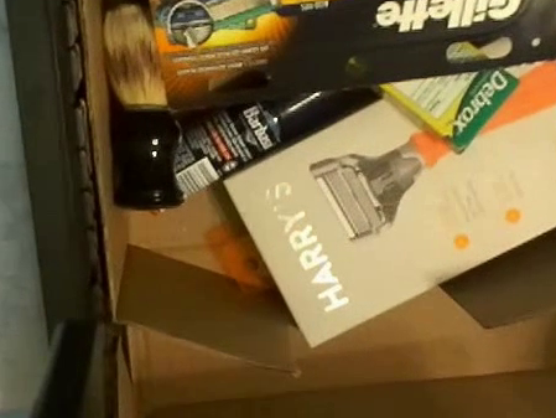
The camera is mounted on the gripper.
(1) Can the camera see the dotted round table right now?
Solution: No.
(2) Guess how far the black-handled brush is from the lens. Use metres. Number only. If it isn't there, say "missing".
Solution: 0.474
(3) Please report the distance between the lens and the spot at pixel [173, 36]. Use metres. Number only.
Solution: 0.460
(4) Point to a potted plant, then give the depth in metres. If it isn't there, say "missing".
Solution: missing
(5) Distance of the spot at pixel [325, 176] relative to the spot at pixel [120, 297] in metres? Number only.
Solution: 0.132
